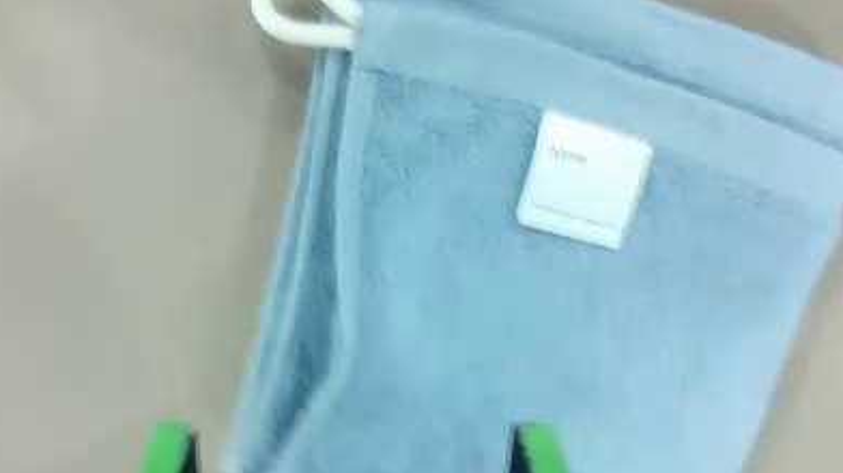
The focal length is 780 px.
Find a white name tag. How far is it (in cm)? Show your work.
Location: (583, 183)
Edges: (570, 236), (599, 128)
Span in pixels = sqrt((599 - 570)^2 + (236 - 128)^2) = 112 px
Physical span ≈ 3.1 cm
Depth = focal length * physical span / span in pixels = 780 * 3.1 / 112 = 21.6 cm
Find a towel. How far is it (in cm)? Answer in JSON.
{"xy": [431, 321], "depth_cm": 22.6}
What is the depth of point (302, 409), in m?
0.234
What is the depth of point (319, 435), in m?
0.234
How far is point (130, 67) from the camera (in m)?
0.221
